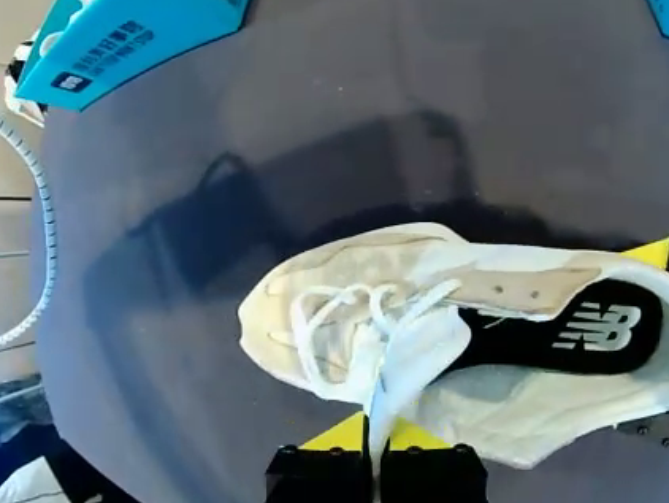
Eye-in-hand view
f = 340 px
(1) Guess how far pixel column 642, row 186 is from the lens.
Solution: The camera sees pixel column 642, row 186 at a depth of 16.3 centimetres.
(2) Work out how far pixel column 168, row 264 is from the camera's viewpoint.
Solution: The camera is separated from pixel column 168, row 264 by 30.9 centimetres.
(3) Find which of pixel column 496, row 500 and pixel column 148, row 289 lies farther from the camera.
Solution: Comparing pixel column 496, row 500 with pixel column 148, row 289, the object at greater depth is pixel column 148, row 289.
(4) which is deeper pixel column 389, row 7 or pixel column 165, row 299
Solution: Looking at pixel column 389, row 7 and pixel column 165, row 299, the one further back is pixel column 165, row 299.
(5) Judge whether pixel column 240, row 37 lies more than 16 centimetres away from the camera. Answer yes or no.
Solution: yes
(6) Please determine how far apart pixel column 240, row 37 and pixel column 389, row 7 are.
Solution: Pixel column 240, row 37 and pixel column 389, row 7 are 14.9 centimetres apart.
